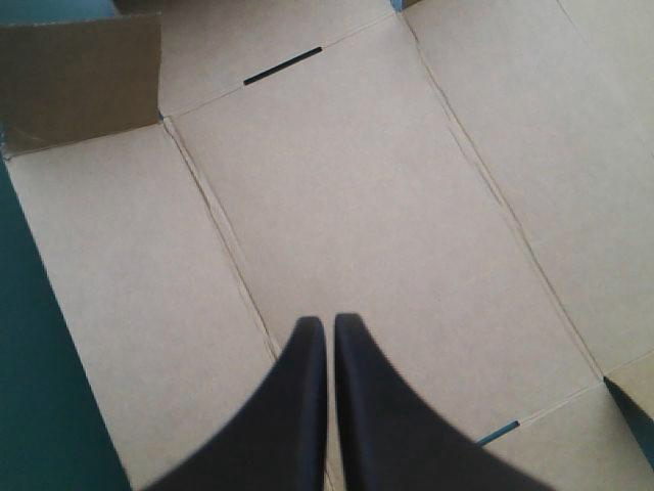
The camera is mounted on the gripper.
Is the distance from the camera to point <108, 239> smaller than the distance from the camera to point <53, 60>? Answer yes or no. no
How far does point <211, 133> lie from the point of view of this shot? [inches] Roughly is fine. It's 14 inches away.
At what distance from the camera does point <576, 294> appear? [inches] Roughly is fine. Point <576, 294> sits about 13 inches away.
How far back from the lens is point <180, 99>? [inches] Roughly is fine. 14 inches or so.
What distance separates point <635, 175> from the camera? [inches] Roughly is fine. 14 inches, roughly.
